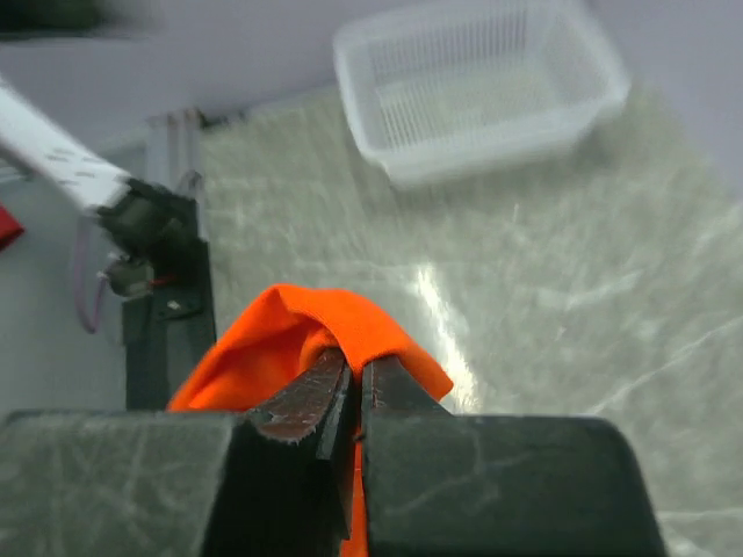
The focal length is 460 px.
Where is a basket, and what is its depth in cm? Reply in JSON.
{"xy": [455, 87], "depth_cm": 76.0}
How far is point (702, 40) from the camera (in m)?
0.59
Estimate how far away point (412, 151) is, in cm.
60.0
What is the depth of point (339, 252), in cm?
63.7
